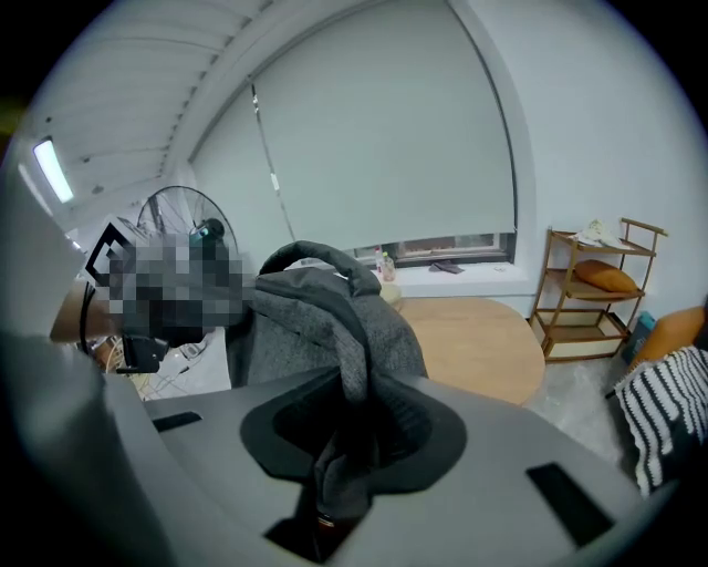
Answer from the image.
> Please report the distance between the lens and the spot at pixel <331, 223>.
About 5.0 ft
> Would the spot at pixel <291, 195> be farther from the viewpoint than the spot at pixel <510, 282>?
Yes
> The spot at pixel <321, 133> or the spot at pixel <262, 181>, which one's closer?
The spot at pixel <321, 133>
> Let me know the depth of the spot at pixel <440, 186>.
About 3.4 ft
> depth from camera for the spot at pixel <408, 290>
About 4.1 ft
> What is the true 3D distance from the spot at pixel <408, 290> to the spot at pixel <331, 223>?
About 3.1 ft
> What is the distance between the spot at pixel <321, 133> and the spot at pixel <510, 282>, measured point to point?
About 6.2 ft
